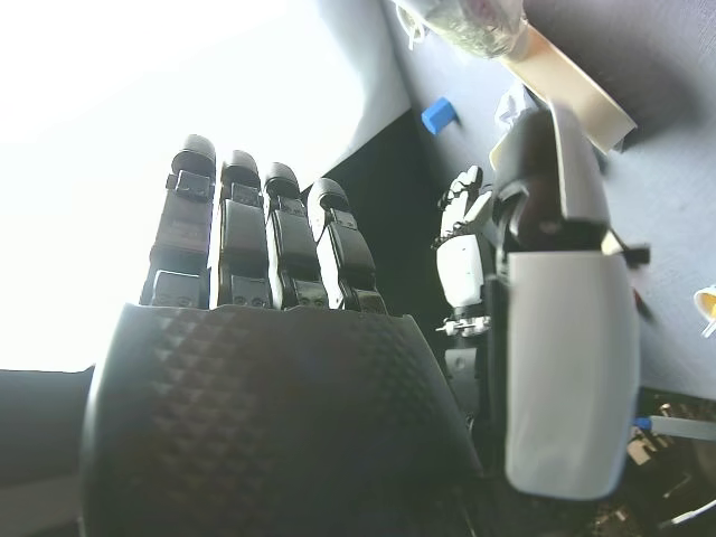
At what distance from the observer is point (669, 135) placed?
9.10 inches

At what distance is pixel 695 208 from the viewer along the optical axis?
0.251 m

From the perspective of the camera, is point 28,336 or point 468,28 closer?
point 468,28

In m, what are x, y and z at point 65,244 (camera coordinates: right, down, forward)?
(-0.483, -0.080, 0.577)

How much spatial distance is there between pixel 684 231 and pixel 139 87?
2.082ft

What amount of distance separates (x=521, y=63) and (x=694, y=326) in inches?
12.07

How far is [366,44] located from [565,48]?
0.413 meters

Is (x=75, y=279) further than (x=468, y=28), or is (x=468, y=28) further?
(x=75, y=279)

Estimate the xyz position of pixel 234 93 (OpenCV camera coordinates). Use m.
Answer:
(-0.201, -0.300, 0.547)

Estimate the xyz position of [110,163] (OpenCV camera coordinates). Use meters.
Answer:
(-0.380, -0.192, 0.535)

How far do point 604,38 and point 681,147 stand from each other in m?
0.084

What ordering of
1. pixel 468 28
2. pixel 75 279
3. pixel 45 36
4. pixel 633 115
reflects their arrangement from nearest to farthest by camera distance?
pixel 468 28
pixel 633 115
pixel 45 36
pixel 75 279

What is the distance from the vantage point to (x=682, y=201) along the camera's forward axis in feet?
0.847

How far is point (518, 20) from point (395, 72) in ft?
1.665

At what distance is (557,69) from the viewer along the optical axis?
21.3 centimetres

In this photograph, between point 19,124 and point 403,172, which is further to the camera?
point 403,172

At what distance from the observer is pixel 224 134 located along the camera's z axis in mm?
580

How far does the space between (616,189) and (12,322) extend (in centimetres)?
88.7

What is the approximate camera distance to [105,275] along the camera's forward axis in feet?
2.111

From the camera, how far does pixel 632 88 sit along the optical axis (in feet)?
0.759

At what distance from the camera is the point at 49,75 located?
440 mm

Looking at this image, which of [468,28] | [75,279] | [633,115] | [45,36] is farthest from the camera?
[75,279]

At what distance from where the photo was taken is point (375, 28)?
0.567 m
